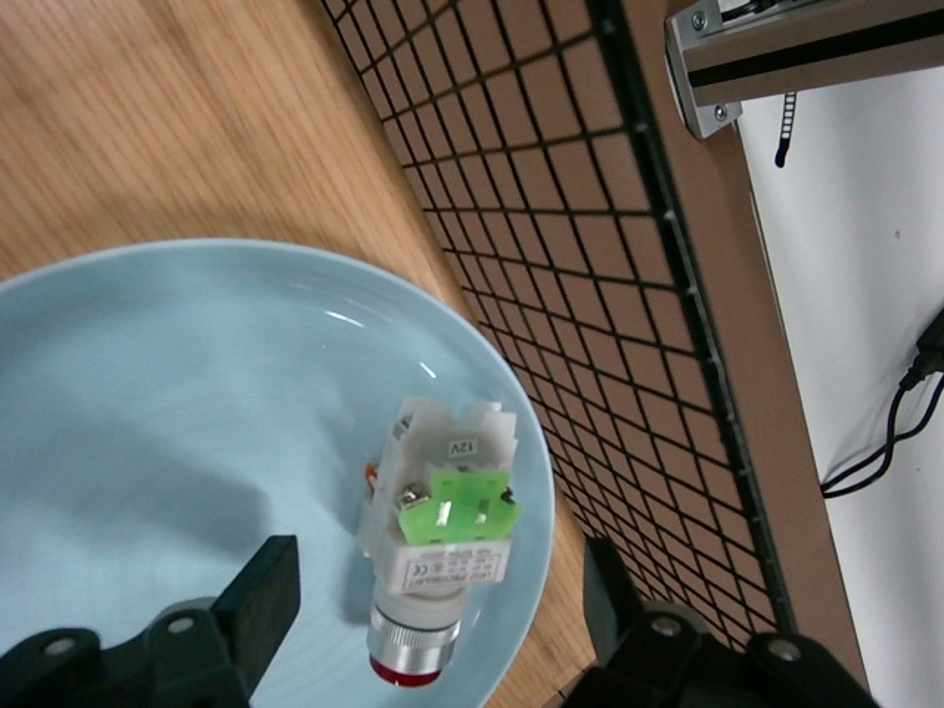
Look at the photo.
Against the red button located at column 437, row 550, is the plate located at column 162, row 413 positioned right or left in this shot?
A: left
B: right
Answer:
A: left
For the plate located at column 162, row 413 to reach the red button located at column 437, row 550, which vertical direction in the image does it need to move?
A: down
B: up
Answer:
A: down
